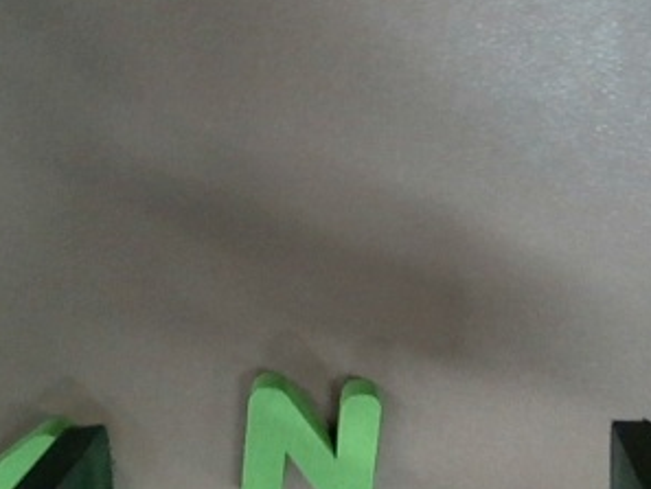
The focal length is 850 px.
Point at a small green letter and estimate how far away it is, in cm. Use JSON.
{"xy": [286, 430], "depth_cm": 18.7}
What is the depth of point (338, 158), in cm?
18.4
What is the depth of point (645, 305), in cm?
19.5
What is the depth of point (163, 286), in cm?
18.6
